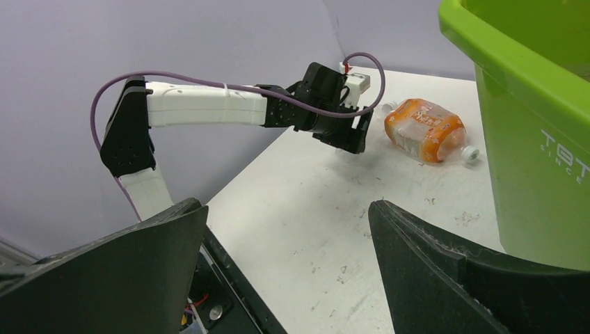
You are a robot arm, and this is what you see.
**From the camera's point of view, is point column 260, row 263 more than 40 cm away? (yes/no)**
Yes.

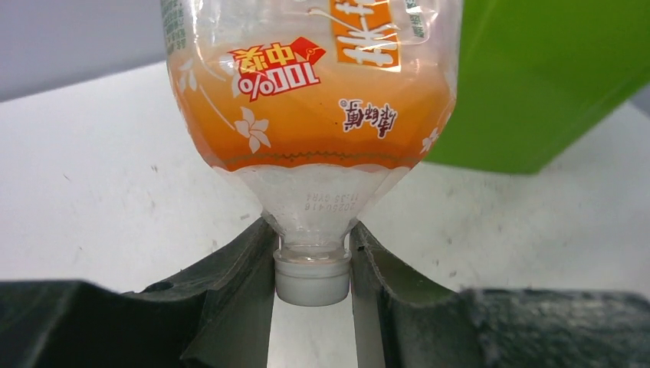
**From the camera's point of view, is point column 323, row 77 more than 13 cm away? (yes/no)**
No.

